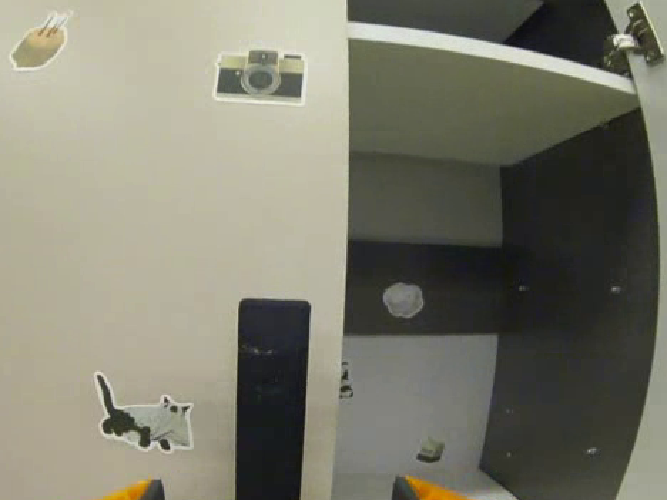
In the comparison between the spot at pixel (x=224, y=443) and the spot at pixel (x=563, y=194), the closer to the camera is the spot at pixel (x=224, y=443).
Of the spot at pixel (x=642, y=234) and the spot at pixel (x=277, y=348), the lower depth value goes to the spot at pixel (x=277, y=348).
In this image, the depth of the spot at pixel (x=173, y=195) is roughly 22.4 cm.
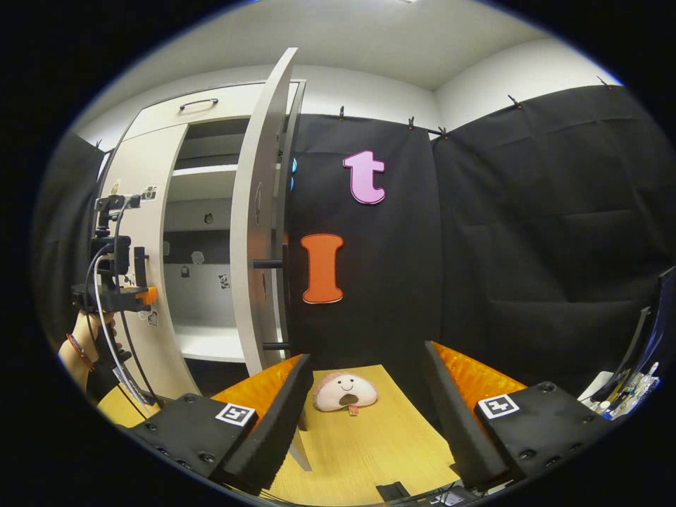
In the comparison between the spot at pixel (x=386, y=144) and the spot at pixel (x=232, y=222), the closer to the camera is the spot at pixel (x=232, y=222).
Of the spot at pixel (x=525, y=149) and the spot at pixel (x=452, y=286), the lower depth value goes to the spot at pixel (x=525, y=149).
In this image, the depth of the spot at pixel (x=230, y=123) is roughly 41.6 cm.
